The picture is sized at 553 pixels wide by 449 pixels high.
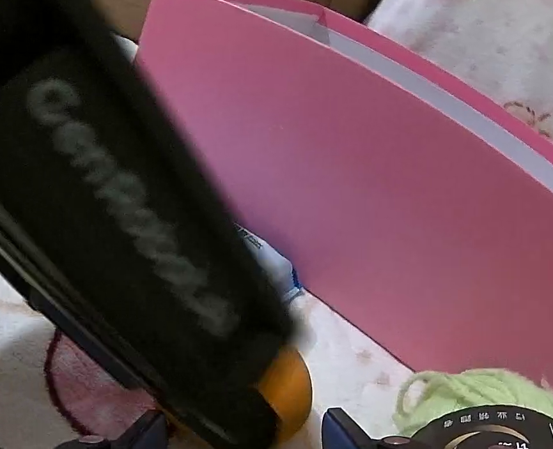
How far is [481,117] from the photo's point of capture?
1.144 ft

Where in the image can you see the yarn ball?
[504,394]

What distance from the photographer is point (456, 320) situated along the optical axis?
20.0 cm

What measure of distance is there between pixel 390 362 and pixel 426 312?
0.104ft

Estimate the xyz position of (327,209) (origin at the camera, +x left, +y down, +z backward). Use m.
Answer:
(-0.023, -0.007, -0.217)

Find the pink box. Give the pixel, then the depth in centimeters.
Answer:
(408, 204), 19.6 centimeters

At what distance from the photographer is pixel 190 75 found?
231 millimetres

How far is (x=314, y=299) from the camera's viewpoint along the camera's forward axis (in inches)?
9.24

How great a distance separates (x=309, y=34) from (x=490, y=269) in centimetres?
28.7

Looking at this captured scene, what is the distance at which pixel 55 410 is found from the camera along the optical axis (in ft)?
0.440

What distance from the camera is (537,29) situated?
329 mm

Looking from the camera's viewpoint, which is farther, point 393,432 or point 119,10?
point 119,10

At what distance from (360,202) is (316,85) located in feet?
0.177

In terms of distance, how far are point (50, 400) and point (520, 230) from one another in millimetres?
186

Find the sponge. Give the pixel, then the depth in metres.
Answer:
[289, 389], 0.139 metres

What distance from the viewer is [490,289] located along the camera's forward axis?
187 mm

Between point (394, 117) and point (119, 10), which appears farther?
point (119, 10)

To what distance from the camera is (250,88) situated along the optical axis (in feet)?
0.711

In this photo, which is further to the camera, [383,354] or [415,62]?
[415,62]

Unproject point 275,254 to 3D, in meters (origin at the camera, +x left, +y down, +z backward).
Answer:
(0.001, 0.014, -0.226)
